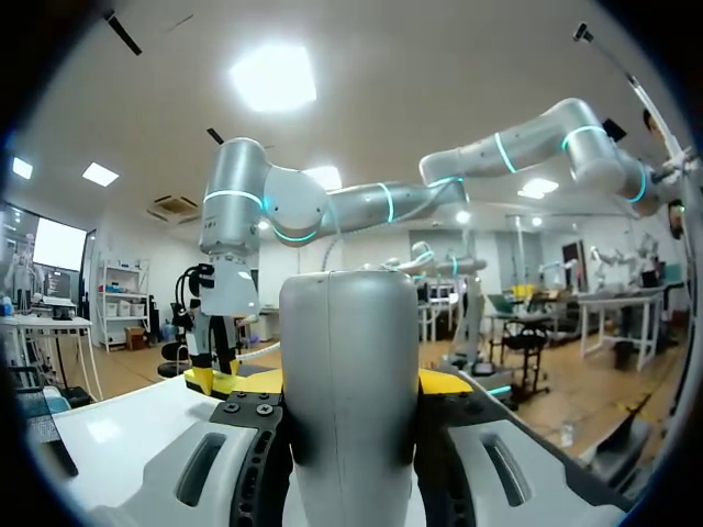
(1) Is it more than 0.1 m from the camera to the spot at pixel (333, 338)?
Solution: No
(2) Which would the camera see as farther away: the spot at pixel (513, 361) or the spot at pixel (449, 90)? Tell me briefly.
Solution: The spot at pixel (513, 361) is further.
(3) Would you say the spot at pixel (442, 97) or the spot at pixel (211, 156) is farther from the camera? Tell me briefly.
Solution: Looks like the spot at pixel (211, 156).
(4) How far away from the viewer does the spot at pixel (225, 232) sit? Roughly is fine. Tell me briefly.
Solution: About 0.3 m.
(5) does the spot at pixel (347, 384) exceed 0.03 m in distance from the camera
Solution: Yes
